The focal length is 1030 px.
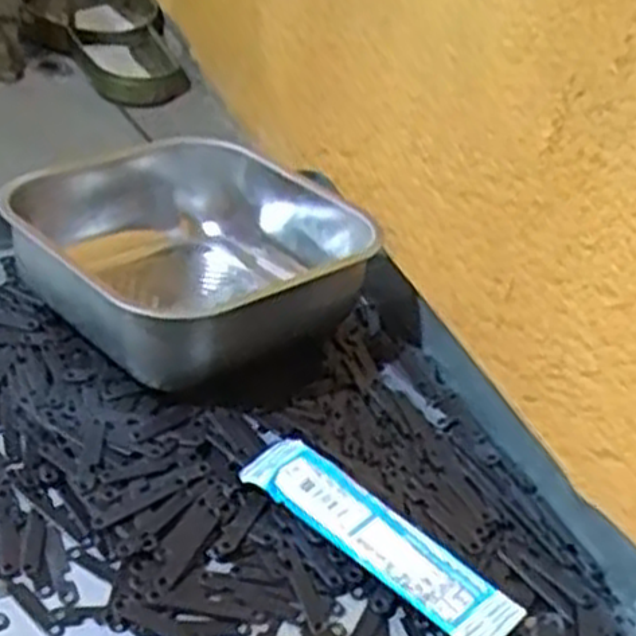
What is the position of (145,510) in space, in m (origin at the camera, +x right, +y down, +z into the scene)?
(-0.081, 0.090, 0.474)

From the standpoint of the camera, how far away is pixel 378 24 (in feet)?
5.933

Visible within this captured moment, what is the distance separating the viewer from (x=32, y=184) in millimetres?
596

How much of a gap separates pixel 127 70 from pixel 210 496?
2241 millimetres

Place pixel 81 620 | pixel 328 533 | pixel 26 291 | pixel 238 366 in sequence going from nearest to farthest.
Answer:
pixel 81 620
pixel 328 533
pixel 238 366
pixel 26 291

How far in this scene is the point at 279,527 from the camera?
480 mm

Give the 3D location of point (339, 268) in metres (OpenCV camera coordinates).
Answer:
(0.011, -0.026, 0.547)

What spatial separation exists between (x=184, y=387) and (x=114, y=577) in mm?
122

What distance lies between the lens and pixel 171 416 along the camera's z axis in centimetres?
52.8

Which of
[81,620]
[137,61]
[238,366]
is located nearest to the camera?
[81,620]

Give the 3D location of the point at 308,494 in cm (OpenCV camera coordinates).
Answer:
(-0.4, 8.4, 48.6)

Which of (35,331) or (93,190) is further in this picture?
(93,190)

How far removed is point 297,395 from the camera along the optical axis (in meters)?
0.558

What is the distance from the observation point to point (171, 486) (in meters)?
0.489

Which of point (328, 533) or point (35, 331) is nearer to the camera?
point (328, 533)

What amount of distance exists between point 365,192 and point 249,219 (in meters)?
1.345

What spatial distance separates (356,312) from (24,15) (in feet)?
7.094

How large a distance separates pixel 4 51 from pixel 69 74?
0.583 ft

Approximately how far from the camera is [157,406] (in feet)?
1.748

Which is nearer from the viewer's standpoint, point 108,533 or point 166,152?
point 108,533

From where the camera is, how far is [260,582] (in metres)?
0.458

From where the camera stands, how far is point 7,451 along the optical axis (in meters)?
0.504

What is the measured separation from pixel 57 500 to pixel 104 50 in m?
2.283
